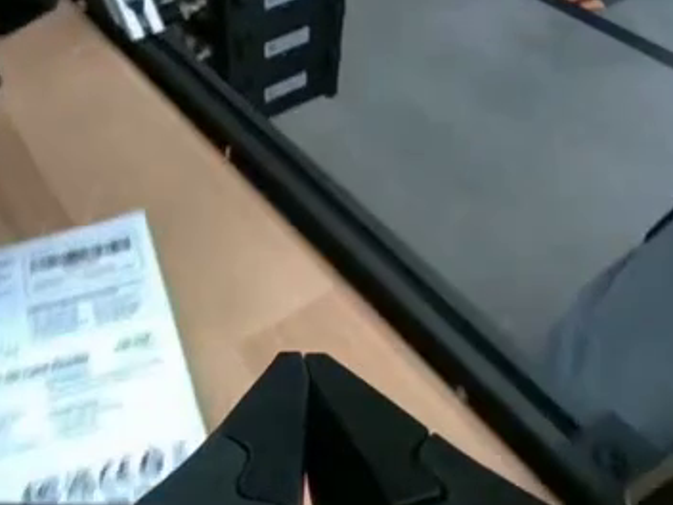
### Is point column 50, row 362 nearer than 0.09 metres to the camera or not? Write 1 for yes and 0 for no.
0

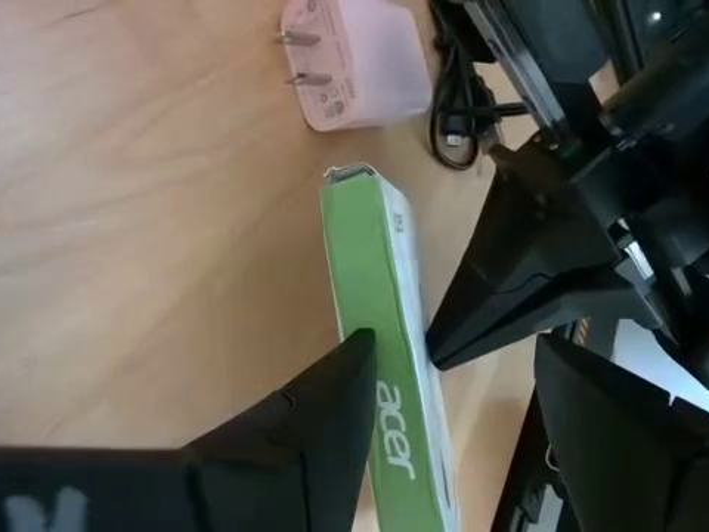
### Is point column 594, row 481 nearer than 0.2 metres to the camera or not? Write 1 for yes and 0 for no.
1

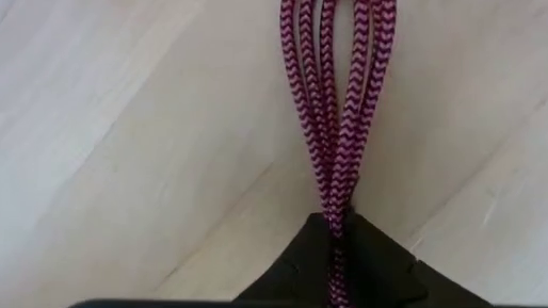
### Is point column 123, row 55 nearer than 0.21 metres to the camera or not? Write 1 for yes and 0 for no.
1

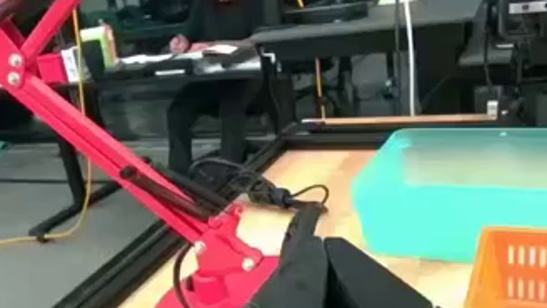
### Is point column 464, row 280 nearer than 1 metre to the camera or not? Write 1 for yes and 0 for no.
1

